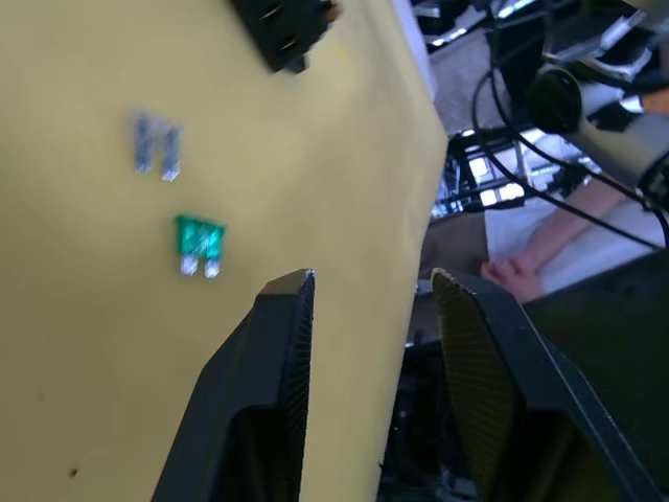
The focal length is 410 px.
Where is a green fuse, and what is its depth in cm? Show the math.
Pixel: (200, 242)
Opposite edges: (193, 274), (201, 220)
Size in pixels = sqrt((201 - 193)^2 + (274 - 220)^2) = 55 px
Actual size: about 1.9 cm
Depth = focal length * actual size / size in pixels = 410 * 1.9 / 55 = 14.2 cm
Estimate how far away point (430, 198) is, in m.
0.41
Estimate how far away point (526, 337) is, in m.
0.07
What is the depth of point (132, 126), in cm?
13.8
